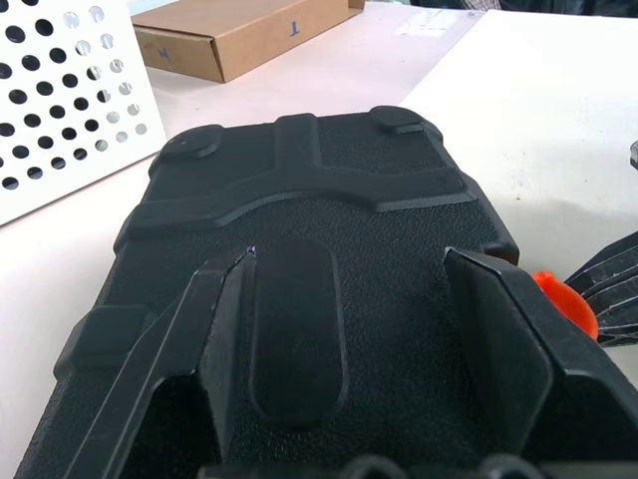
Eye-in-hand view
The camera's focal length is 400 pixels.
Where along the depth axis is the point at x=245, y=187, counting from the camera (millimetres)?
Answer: approximately 151 millimetres
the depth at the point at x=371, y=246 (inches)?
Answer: approximately 5 inches
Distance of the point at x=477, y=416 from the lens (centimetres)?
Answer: approximately 8 centimetres
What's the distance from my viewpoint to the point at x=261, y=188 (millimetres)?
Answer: approximately 149 millimetres
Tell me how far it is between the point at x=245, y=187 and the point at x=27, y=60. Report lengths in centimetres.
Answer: approximately 17 centimetres
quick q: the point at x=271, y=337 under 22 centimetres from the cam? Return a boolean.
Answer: true
